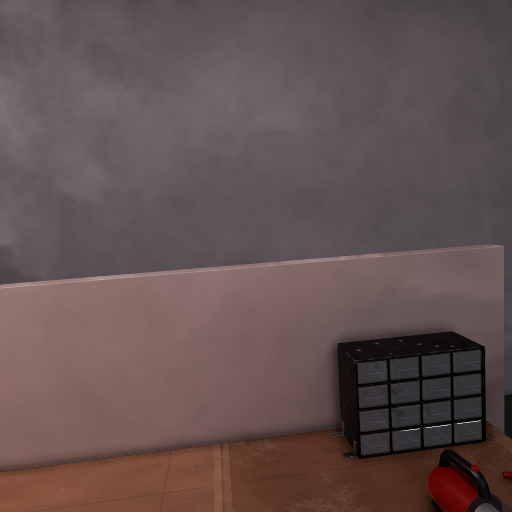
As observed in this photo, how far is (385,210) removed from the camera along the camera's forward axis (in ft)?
8.91

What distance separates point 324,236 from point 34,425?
198.6 centimetres

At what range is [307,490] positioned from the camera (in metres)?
1.04

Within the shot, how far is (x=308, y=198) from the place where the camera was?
2650 mm

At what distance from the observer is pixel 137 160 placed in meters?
2.51

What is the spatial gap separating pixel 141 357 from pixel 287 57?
215.2 centimetres

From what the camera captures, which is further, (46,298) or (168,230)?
(168,230)

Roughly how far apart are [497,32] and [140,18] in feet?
7.80

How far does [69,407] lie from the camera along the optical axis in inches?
47.92

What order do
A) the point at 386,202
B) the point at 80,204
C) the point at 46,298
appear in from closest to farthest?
the point at 46,298, the point at 80,204, the point at 386,202

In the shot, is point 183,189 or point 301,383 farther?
point 183,189

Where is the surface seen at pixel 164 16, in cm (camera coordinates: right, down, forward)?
(-56.9, -149.0, 243.9)

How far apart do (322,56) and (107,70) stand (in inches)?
54.03

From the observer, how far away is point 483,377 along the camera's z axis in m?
1.17

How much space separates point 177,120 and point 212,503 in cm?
215.8

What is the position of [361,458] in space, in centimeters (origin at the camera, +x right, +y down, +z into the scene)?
(31.0, 59.5, 115.2)

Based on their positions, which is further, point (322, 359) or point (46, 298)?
point (322, 359)

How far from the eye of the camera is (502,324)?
135.1 cm

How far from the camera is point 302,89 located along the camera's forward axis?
2575 mm

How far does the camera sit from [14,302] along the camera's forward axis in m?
1.17

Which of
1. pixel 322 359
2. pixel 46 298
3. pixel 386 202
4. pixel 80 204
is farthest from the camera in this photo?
pixel 386 202

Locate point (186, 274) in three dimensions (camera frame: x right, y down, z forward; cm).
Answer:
(-21.6, 5.7, 121.6)

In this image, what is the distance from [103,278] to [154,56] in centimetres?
182.4
